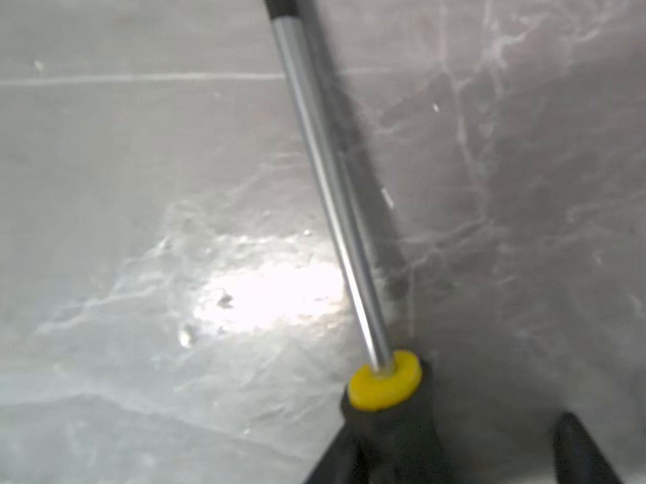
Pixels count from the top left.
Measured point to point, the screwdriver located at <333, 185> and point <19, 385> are 3.3 inches apart.
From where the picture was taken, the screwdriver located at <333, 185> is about 3.0 inches away.
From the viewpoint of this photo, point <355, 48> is 2.8 inches away.
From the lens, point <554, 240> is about 2.8 inches away.
